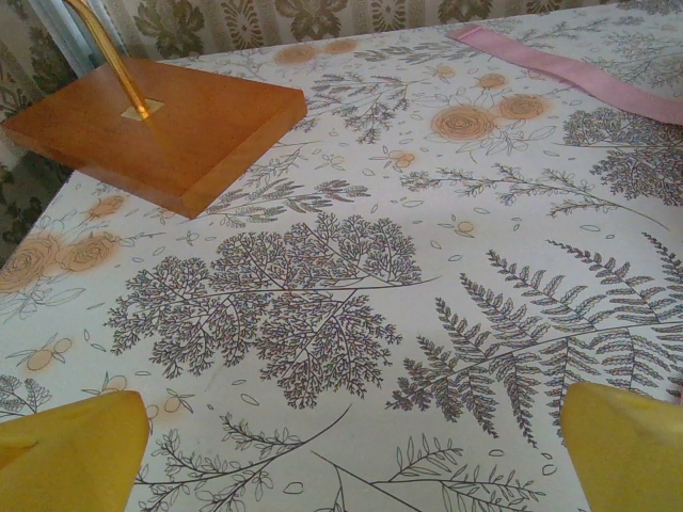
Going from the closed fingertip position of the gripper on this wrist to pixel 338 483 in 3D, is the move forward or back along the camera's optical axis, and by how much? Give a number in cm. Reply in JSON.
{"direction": "forward", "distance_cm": 5.1}

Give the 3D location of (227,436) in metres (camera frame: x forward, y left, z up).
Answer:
(0.160, 0.045, -0.070)

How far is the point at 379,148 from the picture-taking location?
26.3 centimetres

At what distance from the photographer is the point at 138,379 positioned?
181 mm

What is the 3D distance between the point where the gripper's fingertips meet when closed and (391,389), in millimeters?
74

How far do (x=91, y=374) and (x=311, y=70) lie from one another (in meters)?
0.275

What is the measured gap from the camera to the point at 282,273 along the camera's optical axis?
0.209 m

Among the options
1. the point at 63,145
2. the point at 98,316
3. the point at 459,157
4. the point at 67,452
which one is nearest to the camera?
the point at 67,452

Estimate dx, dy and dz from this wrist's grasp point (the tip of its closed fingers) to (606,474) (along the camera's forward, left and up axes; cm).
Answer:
(-1.5, -4.8, -0.7)

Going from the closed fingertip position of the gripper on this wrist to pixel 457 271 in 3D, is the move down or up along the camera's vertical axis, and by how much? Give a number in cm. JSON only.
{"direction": "up", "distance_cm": 2.7}

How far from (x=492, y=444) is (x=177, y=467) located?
0.116m

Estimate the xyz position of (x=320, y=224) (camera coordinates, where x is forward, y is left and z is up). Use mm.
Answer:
(227, 13, 18)

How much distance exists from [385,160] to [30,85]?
324 mm

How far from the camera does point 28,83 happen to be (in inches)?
13.86

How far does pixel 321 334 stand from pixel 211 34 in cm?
36.0

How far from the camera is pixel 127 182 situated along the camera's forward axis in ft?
0.851

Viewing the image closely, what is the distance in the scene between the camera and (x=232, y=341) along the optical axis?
7.37 inches

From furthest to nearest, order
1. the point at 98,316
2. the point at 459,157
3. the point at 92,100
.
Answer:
the point at 92,100
the point at 459,157
the point at 98,316

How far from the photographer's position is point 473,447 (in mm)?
146

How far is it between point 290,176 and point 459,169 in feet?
0.333

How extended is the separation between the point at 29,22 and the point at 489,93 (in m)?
0.391

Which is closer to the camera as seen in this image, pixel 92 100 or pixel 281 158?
pixel 281 158

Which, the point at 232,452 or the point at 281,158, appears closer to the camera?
the point at 232,452

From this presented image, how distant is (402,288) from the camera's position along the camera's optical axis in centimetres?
19.3

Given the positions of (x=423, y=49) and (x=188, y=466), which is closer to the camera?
(x=188, y=466)

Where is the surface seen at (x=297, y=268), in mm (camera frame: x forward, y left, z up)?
(210, 24, -6)

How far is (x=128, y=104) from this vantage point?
0.312 meters
